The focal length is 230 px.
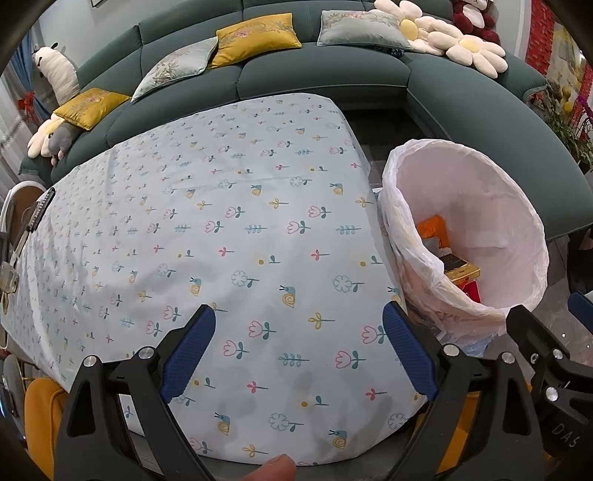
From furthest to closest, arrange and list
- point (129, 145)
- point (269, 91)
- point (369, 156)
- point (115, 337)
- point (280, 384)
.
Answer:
point (369, 156)
point (269, 91)
point (129, 145)
point (115, 337)
point (280, 384)

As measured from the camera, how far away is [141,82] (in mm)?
727

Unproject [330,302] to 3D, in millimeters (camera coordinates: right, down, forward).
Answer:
(29, 54, 192)

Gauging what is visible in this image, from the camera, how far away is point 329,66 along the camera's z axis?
0.672 metres

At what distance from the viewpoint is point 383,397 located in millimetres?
144

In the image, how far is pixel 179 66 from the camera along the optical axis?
70.8cm

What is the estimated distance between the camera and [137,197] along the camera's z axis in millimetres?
304

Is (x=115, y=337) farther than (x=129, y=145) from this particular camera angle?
No

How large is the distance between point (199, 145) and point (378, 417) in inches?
17.46

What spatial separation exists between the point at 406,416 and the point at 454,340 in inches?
4.19

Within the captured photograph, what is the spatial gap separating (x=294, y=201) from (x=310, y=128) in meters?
0.152

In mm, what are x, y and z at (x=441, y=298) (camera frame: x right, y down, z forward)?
(120, 48, 159)

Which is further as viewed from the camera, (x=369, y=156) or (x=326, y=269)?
(x=369, y=156)

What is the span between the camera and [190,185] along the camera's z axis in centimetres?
29.5

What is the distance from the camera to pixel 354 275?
201 millimetres

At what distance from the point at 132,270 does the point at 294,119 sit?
340 mm

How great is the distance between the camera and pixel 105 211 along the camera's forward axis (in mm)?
302

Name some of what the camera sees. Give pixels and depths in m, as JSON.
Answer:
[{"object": "flowered cloth", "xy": [222, 229], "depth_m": 0.246}]
